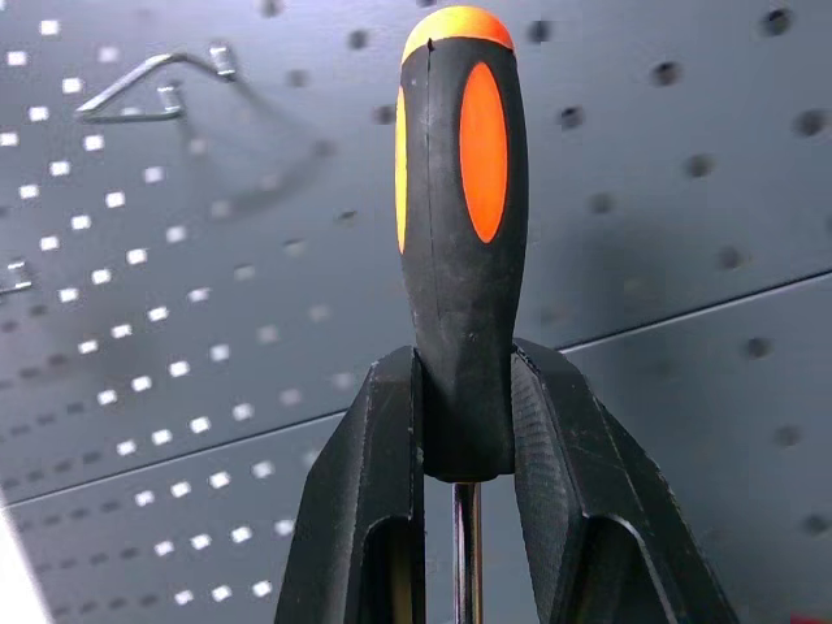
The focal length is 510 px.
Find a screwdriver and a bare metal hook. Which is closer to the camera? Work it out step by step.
Screwdriver: pixel (460, 122), depth ≈ 8.2 cm
Bare metal hook: pixel (221, 68), depth ≈ 17.6 cm
Compare the depths: 8.2 < 17.6
Closer: screwdriver
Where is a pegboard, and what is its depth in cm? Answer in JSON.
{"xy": [212, 304], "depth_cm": 19.3}
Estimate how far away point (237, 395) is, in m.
0.20
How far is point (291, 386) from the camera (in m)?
0.19
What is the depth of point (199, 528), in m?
0.21
